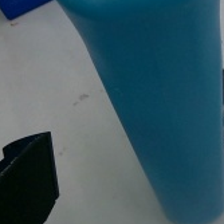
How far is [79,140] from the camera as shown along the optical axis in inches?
9.82

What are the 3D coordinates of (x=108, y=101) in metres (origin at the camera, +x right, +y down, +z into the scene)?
(-0.003, -0.009, 0.267)

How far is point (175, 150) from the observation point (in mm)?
111

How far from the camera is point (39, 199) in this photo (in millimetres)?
91

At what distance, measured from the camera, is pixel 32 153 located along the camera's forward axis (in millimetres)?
89

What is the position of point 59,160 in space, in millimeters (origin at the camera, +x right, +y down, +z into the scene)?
(-41, 39, 243)

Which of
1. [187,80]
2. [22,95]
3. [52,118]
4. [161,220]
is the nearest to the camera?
[187,80]

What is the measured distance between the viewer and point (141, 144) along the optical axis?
0.377ft

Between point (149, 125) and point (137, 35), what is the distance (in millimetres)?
37

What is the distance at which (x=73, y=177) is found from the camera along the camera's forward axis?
0.228 meters

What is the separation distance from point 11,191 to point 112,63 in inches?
1.70

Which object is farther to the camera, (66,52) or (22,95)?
(66,52)

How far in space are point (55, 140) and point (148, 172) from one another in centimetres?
13.8

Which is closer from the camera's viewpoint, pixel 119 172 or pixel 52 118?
pixel 119 172

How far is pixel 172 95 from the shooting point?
0.296 feet

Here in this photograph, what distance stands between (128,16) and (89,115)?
196mm

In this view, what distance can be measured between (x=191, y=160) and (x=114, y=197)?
4.06 inches

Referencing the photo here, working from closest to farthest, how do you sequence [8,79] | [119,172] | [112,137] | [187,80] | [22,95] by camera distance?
[187,80] → [119,172] → [112,137] → [22,95] → [8,79]

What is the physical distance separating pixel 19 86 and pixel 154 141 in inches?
9.43

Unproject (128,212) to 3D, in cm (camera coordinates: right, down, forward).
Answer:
(1.1, 6.8, 19.6)

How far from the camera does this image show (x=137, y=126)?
106 millimetres

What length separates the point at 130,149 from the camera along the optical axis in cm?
22.7

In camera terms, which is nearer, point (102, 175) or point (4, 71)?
point (102, 175)
